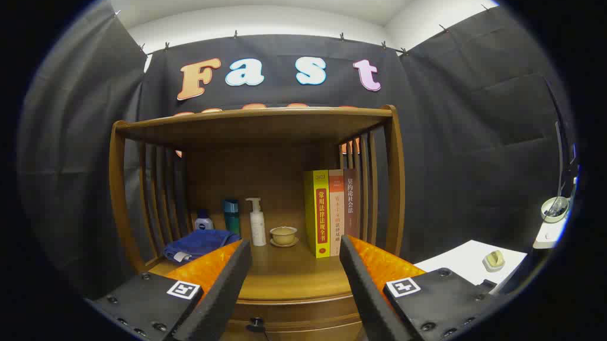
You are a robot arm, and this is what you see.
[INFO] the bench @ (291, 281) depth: 37.3 cm
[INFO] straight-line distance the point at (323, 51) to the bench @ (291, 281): 179.0 cm
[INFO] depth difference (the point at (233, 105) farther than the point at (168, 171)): 69.5 cm
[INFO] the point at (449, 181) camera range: 113.2 cm
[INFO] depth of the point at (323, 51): 137.4 cm
